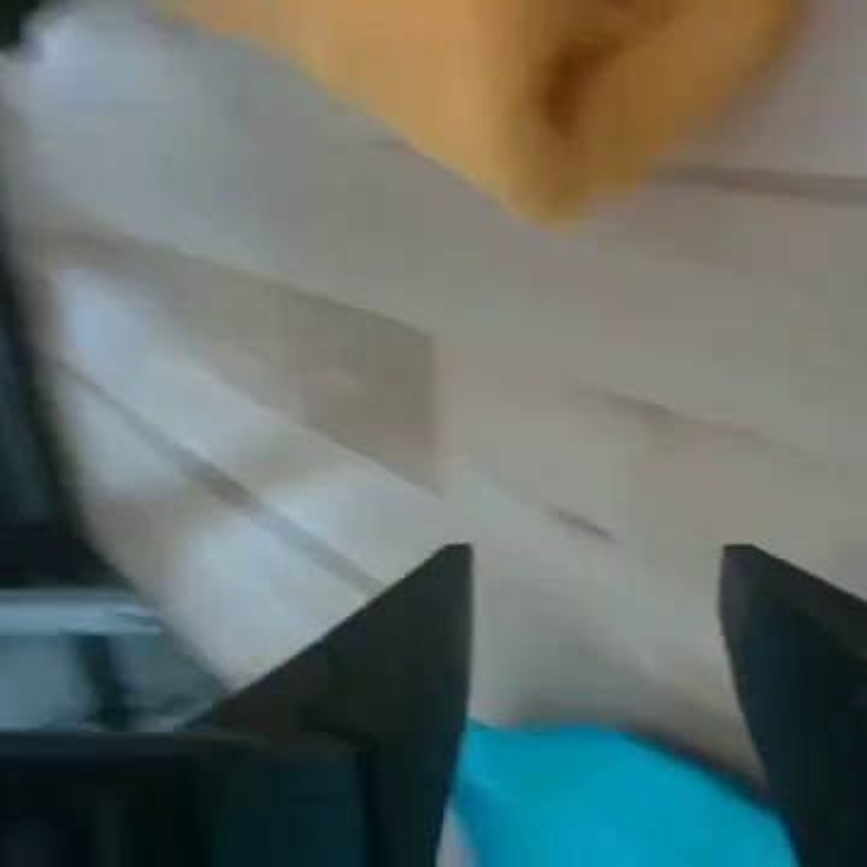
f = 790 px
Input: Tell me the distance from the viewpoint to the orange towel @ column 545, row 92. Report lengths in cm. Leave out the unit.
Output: 10.3
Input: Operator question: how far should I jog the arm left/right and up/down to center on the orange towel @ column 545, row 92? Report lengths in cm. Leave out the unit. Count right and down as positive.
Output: (-0.7, -6.2)
